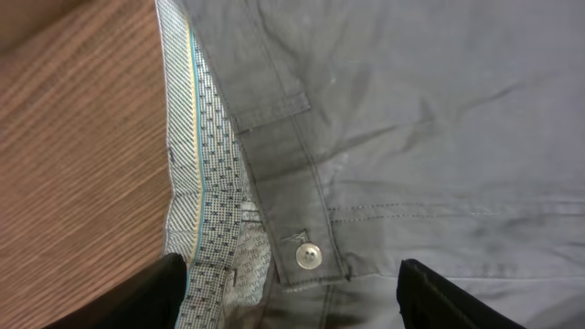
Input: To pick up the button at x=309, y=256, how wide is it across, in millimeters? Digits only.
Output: 17
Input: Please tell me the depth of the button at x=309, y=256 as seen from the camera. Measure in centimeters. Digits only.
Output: 18.5
